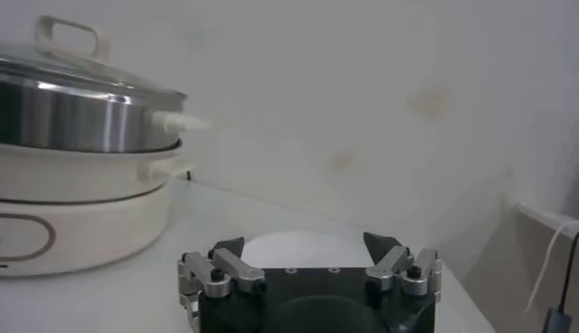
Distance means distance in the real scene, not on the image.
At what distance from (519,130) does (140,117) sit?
2.365ft

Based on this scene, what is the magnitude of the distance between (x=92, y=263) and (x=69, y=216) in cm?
7.1

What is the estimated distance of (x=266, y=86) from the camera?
69.3 cm

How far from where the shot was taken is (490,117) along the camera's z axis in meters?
0.632

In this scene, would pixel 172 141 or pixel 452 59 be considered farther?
pixel 452 59

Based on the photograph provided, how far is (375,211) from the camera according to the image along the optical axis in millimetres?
702

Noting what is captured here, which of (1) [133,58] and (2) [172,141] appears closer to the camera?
(2) [172,141]

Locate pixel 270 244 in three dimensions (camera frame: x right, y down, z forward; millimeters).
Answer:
(-34, 117, 481)

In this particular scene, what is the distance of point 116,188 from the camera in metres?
0.341

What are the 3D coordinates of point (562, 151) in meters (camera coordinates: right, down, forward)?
(0.574, -0.043, 0.627)

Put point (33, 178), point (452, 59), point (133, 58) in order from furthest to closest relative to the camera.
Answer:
point (133, 58), point (452, 59), point (33, 178)

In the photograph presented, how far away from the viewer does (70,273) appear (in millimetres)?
348

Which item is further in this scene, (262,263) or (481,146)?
(481,146)

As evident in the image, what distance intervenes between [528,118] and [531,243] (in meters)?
0.264

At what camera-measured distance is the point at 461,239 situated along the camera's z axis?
68.8cm

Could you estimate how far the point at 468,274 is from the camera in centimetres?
70.1

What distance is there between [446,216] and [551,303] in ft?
0.760

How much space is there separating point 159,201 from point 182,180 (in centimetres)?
33.3

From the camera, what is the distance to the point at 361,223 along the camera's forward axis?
2.333 feet

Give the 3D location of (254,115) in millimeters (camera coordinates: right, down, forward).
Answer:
(-88, -134, 705)

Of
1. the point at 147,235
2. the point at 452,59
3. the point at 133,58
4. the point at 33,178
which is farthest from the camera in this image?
the point at 133,58

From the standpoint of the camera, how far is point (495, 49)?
0.608m

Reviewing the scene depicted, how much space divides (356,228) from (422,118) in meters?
0.288
